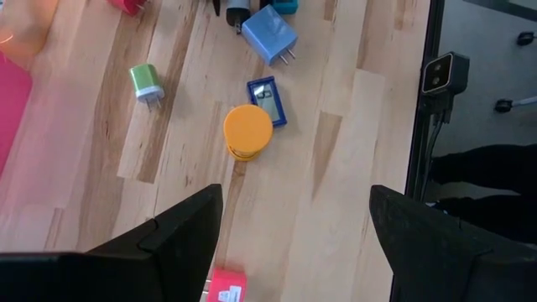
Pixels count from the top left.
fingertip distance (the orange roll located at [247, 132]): 141 millimeters
